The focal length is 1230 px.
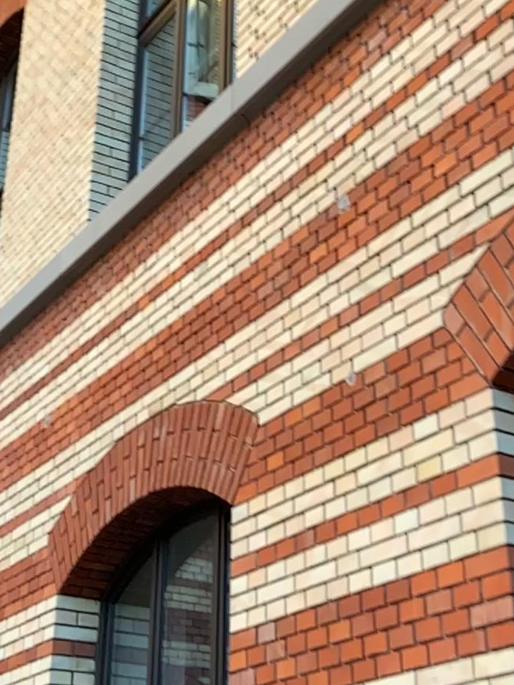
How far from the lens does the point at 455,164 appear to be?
4337 mm

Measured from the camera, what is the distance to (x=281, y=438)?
4898 millimetres

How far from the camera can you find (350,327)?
4666mm

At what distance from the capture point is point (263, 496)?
488 centimetres

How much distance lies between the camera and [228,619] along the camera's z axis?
16.0 feet

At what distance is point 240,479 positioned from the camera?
5.01 metres
